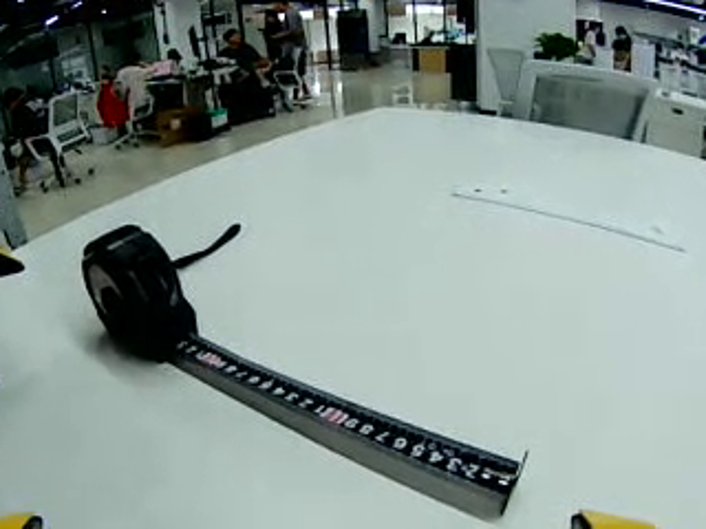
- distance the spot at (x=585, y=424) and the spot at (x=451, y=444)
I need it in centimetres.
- 9.1 cm
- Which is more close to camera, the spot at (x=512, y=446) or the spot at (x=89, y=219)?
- the spot at (x=512, y=446)
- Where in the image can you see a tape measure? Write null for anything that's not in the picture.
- (x=137, y=289)
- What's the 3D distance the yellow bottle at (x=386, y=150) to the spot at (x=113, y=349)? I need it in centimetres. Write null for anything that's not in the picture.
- null
